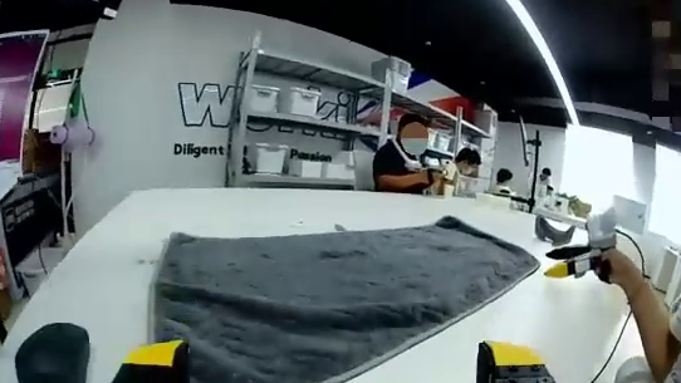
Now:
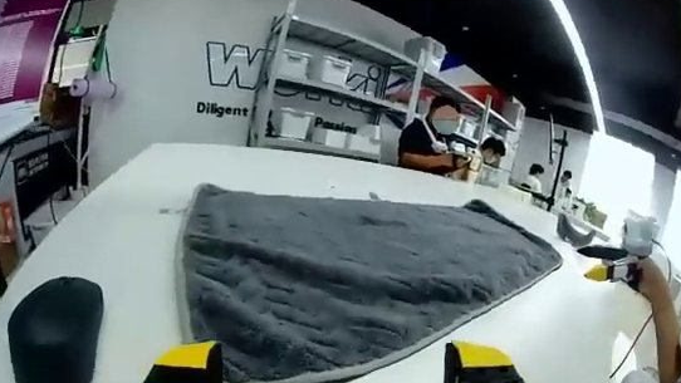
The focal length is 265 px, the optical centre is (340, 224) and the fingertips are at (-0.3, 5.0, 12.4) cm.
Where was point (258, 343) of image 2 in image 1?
[211, 372]
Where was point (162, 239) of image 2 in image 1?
[138, 287]
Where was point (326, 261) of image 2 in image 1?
[278, 299]
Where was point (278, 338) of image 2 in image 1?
[227, 368]
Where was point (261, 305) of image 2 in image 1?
[217, 341]
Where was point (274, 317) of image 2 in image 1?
[227, 350]
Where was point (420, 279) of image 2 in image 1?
[365, 308]
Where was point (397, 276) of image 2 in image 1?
[343, 308]
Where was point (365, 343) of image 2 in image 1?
[304, 370]
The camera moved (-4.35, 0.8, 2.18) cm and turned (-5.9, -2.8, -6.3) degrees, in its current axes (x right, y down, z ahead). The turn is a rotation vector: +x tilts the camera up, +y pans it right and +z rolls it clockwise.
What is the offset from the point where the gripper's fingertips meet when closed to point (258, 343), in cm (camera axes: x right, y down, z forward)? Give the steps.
Match in image 1: (211, 372)
Lens distortion: too large to triangulate
Depth ≈ 13.4 cm
Right of the camera ≈ -4.6 cm
Down from the camera ≈ 6.7 cm
Offset = (right, down, depth) − fingertips = (-4.6, 6.7, 13.4) − (-0.3, 5.0, 12.4) = (-4.3, 1.7, 1.0) cm
Would the fingertips close on that exact spot? maybe
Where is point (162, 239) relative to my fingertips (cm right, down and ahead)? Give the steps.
Match in image 1: (138, 287)
Lens distortion: too large to triangulate
Depth ≈ 22.8 cm
Right of the camera ≈ -18.3 cm
Down from the camera ≈ 1.5 cm
Offset = (right, down, depth) − fingertips = (-18.3, 1.5, 22.8) − (-0.3, 5.0, 12.4) = (-18.0, -3.5, 10.4) cm
Would the fingertips close on that exact spot? no
